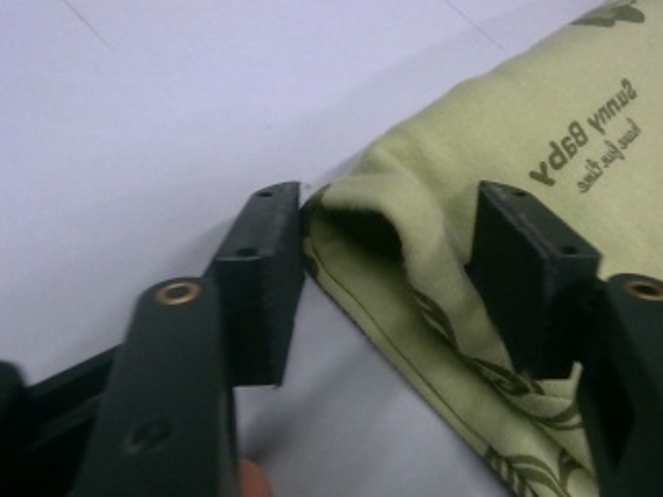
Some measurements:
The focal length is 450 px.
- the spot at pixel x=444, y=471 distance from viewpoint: 0.09 m.
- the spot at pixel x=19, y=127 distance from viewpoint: 0.11 m.
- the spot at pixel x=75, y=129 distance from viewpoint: 0.11 m.
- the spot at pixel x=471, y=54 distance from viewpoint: 0.16 m.
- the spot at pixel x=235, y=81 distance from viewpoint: 0.13 m.
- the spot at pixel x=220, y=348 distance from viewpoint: 0.06 m.
